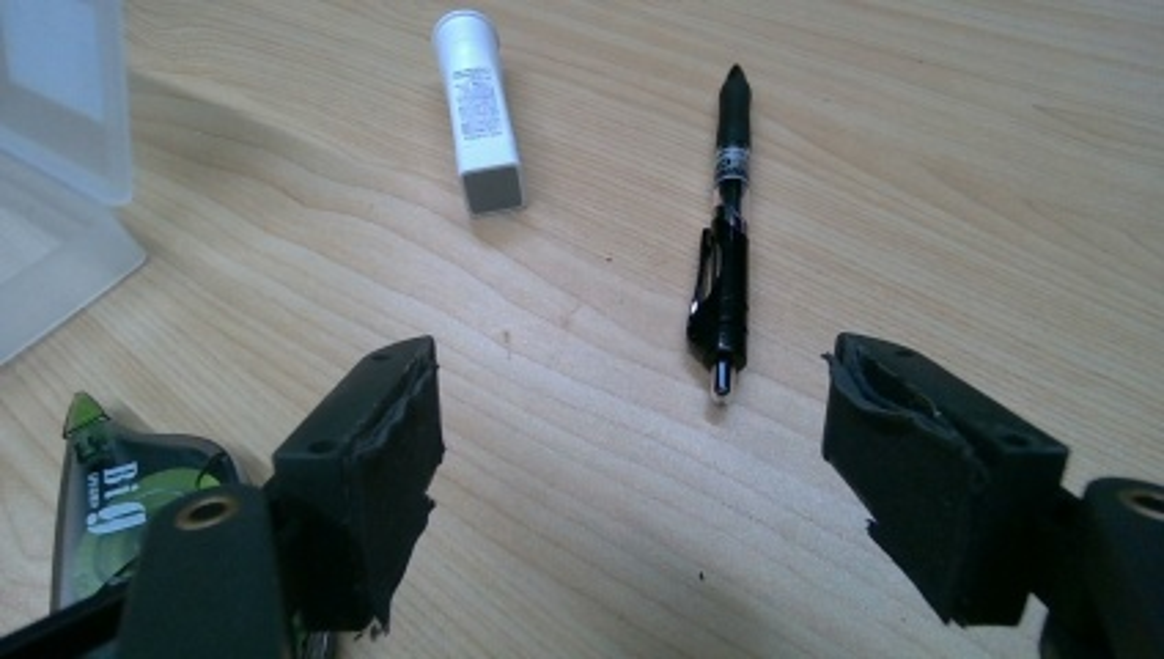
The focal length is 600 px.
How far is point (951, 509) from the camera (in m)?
0.07
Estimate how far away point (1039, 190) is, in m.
0.20
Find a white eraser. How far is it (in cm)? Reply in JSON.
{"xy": [468, 45], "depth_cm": 21.8}
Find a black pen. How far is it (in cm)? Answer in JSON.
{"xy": [717, 322], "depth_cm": 16.1}
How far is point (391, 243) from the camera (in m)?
0.19
